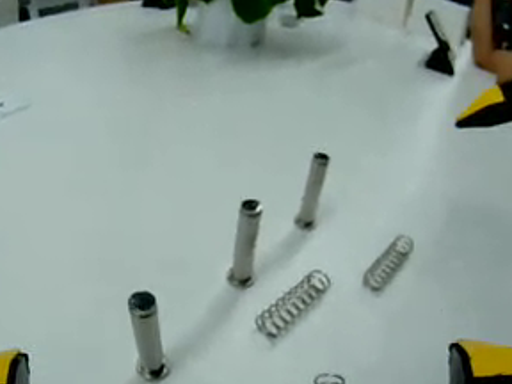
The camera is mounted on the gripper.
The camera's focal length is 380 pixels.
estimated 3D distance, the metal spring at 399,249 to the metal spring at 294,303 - 9.4 cm.
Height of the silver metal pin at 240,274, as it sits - 5.9 cm.
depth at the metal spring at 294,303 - 21.3 cm.
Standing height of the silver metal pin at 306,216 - 5.6 cm.
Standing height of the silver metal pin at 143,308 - 6.1 cm.
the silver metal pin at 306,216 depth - 27.4 cm.
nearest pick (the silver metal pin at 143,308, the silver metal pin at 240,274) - The silver metal pin at 143,308.
